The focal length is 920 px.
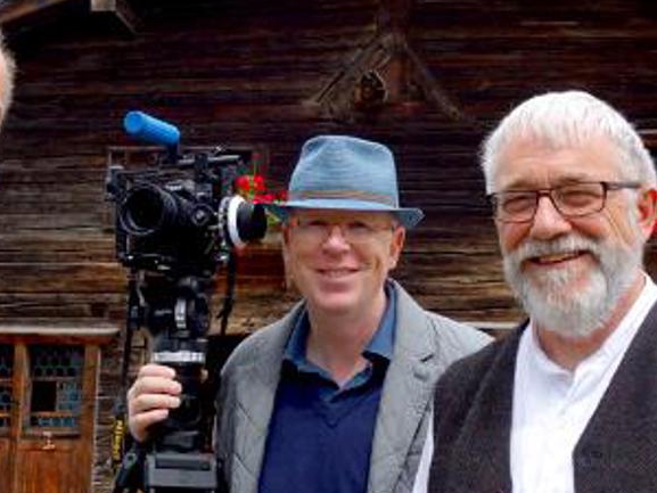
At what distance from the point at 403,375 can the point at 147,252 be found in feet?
2.26

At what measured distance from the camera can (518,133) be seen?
1.82m

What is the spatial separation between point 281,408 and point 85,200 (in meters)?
7.12

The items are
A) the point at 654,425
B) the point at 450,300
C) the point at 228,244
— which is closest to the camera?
the point at 654,425

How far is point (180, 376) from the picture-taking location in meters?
2.09

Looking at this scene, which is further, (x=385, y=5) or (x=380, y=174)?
(x=385, y=5)

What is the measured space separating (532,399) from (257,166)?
706 cm

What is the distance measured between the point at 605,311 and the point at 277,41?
24.9 ft

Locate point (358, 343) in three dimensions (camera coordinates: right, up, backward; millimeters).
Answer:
(74, -244, -2340)

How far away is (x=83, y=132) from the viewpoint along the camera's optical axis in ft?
29.8

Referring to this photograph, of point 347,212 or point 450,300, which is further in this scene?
point 450,300

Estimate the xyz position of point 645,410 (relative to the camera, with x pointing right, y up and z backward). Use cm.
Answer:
(55, -28, -162)

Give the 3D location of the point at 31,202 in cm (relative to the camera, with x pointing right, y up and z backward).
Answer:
(-297, 44, -907)

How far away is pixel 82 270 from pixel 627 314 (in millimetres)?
7768

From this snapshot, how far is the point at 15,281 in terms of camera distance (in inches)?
355

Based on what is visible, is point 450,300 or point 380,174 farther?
point 450,300

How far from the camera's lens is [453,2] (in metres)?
8.83

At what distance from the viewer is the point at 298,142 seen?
28.9 feet

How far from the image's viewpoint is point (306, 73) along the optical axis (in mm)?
8872

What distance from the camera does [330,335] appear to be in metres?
2.33

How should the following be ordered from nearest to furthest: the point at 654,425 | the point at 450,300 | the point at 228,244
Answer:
1. the point at 654,425
2. the point at 228,244
3. the point at 450,300

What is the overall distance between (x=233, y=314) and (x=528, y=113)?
23.1 feet

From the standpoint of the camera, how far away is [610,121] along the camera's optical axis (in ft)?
5.91
